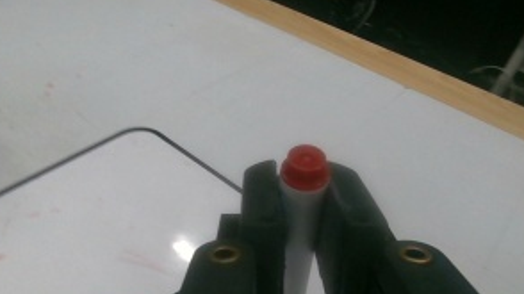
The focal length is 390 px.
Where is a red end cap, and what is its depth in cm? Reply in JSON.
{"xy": [303, 166], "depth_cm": 9.2}
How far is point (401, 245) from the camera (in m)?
0.076
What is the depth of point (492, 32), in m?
1.400
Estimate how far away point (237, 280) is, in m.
0.066
